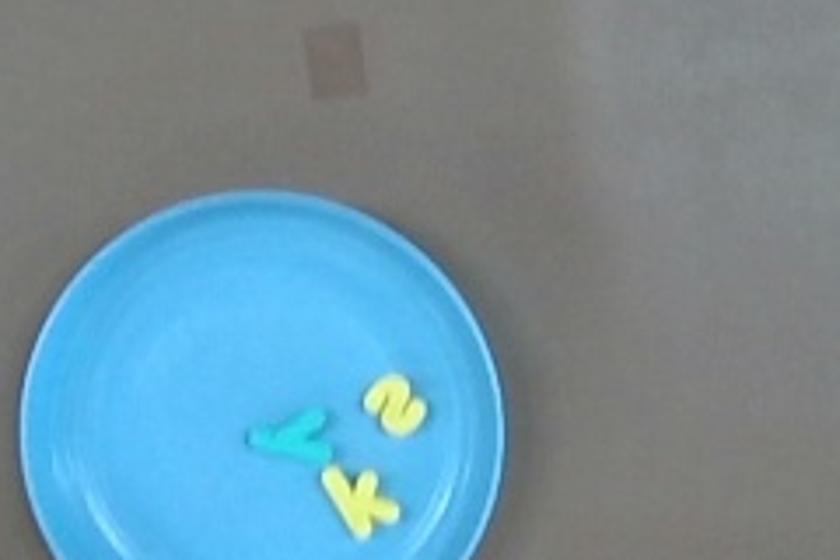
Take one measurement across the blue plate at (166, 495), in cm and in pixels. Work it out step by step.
True size ≈ 20.0 cm
Edges: (19, 434), (505, 434)
Size in pixels = 505 − 19 = 486 px
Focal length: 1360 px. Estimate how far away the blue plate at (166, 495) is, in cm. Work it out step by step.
Depth = focal length × true size ÷ size in pixels = 1360 × 20.0 ÷ 486 = 56.0 cm
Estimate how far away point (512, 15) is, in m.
0.564
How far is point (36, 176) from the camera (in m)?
0.569
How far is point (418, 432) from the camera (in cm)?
57.4
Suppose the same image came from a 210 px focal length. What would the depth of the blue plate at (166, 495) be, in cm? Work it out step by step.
Depth = focal length × true size ÷ size in pixels = 210 × 20.0 ÷ 486 = 8.6 cm
